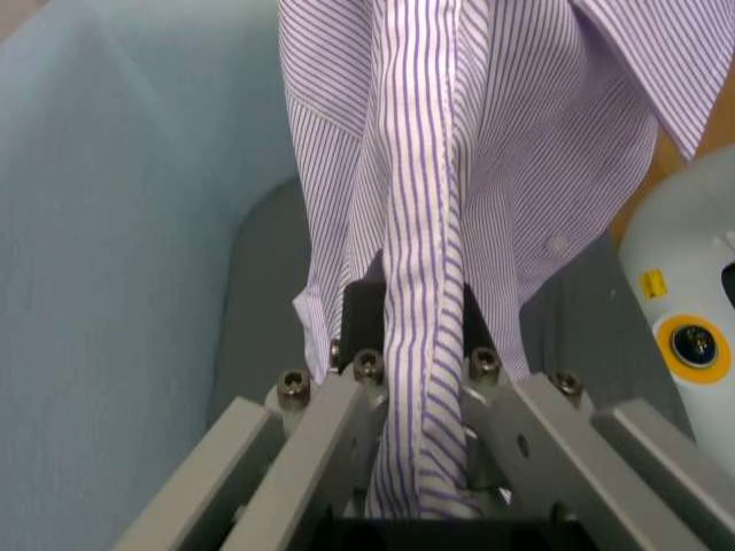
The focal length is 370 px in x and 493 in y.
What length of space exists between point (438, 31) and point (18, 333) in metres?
0.486

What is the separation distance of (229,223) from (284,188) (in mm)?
125

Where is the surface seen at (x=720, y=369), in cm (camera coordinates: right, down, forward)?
(48.9, 9.3, 50.4)

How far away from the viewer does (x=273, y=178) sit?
29.92 inches

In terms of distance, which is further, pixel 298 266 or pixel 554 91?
pixel 298 266

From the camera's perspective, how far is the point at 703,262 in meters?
0.585

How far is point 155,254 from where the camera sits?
0.579 meters

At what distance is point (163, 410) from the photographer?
1.786 ft

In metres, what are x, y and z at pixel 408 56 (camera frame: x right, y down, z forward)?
(0.013, -0.047, 0.105)

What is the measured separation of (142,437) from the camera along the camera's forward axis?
50.4 cm

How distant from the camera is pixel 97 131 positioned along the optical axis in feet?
1.688

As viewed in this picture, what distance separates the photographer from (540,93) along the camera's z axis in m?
0.151

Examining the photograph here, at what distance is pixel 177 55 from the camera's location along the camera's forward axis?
22.16 inches

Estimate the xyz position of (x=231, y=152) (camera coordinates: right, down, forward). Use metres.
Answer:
(-0.247, -0.177, 0.689)

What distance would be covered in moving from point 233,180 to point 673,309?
0.773 metres

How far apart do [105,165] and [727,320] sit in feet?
2.981

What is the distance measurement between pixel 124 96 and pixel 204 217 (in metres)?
0.196

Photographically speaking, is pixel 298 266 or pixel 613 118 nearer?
pixel 613 118

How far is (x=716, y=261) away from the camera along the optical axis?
57.9cm

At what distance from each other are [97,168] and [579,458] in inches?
24.20

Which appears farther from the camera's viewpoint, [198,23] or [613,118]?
[198,23]

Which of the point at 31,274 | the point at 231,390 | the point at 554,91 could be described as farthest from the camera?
the point at 231,390

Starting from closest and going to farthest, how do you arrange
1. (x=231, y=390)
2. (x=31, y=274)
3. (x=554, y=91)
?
1. (x=554, y=91)
2. (x=31, y=274)
3. (x=231, y=390)
